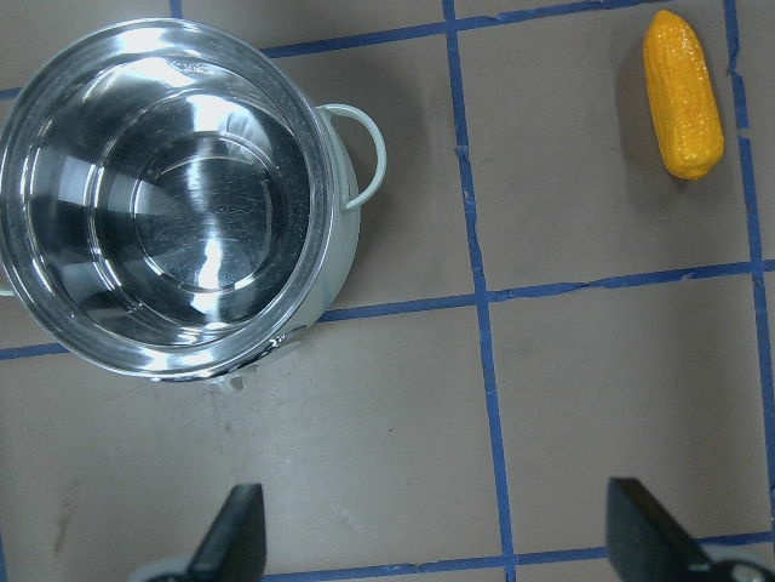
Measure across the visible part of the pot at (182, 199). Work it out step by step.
Actual span ≈ 23.8 cm
Edges: (94, 363), (251, 48)
Apparent span = √((251 − 94)² + (363 − 48)²) = 352 px
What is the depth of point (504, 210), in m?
0.491
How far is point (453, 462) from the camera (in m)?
0.505
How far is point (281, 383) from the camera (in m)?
0.512
